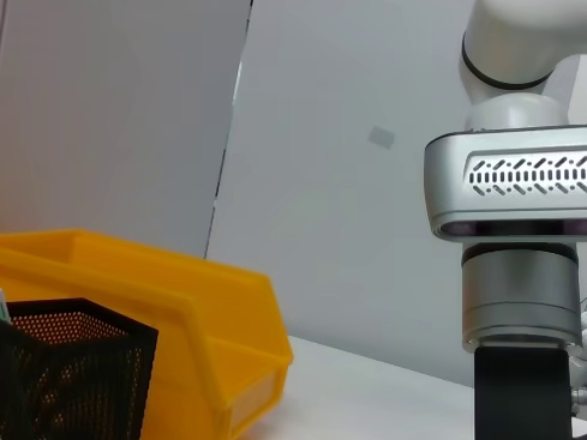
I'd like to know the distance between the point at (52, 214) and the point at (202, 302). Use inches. Approximately 6.6 in.
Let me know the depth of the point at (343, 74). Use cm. Approximately 90.5 cm.
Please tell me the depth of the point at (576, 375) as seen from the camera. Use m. Approximately 1.927 m.
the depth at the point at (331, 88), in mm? Approximately 910 mm.
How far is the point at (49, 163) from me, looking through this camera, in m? Approximately 0.644 m.
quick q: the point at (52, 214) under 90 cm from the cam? Yes.
